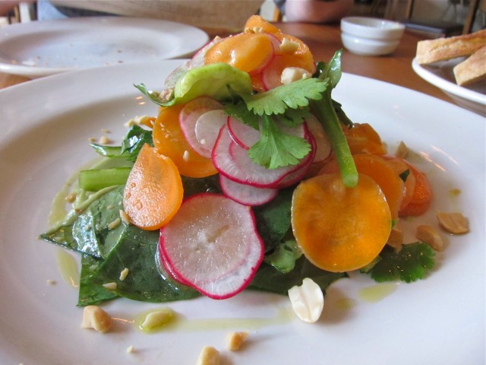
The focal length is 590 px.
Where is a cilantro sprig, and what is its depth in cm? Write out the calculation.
Pixel: (403, 263)
Edge pixels: (368, 273), (434, 255)
Span in pixels = √((434 − 368)² + (273 − 255)²) = 68 px
Physical span ≈ 2.5 cm
Depth = focal length × physical span ÷ span in pixels = 590 × 2.5 ÷ 68 = 21.7 cm
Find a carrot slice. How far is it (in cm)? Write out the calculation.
Pixel: (340, 221)
Edge pixels: (292, 198), (385, 243)
Span in pixels = √((385 − 292)² + (243 − 198)²) = 103 px
Physical span ≈ 3.7 cm
Depth = focal length × physical span ÷ span in pixels = 590 × 3.7 ÷ 103 = 21.2 cm
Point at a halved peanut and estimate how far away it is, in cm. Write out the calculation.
Pixel: (96, 318)
Edge pixels: (83, 312), (111, 326)
Span in pixels = √((111 − 83)² + (326 − 312)²) = 31 px
Physical span ≈ 1.0 cm
Depth = focal length × physical span ÷ span in pixels = 590 × 1.0 ÷ 31 = 19.0 cm
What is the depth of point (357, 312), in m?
0.20
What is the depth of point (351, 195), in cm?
21.3
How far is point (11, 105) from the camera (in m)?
0.29
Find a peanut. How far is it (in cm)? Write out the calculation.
Pixel: (453, 223)
Edge pixels: (437, 215), (468, 229)
Span in pixels = √((468 − 437)² + (229 − 215)²) = 34 px
Physical span ≈ 1.4 cm
Depth = focal length × physical span ÷ span in pixels = 590 × 1.4 ÷ 34 = 24.3 cm
